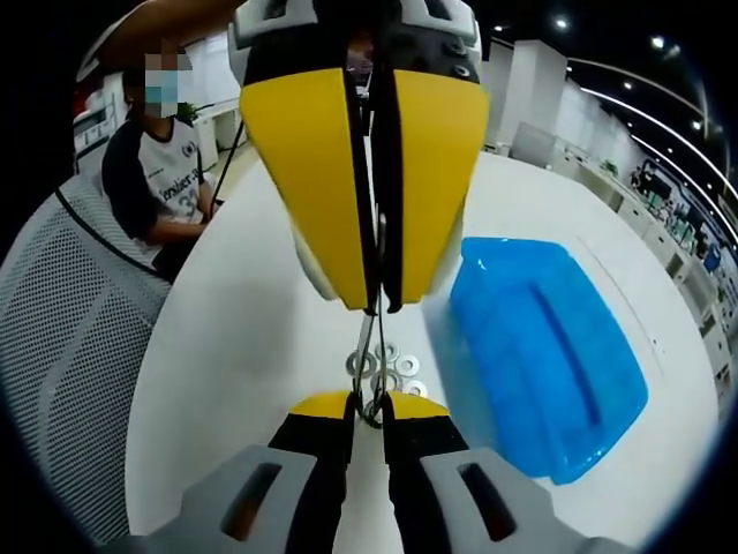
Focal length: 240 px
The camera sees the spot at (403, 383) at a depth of 14 cm.
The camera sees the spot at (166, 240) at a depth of 48 cm.
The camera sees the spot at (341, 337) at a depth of 16 cm.
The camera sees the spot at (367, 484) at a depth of 10 cm.
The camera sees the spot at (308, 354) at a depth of 15 cm.
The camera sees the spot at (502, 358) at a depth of 12 cm.
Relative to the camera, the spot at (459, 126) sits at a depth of 4 cm.
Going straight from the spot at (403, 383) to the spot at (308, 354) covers 6 cm.
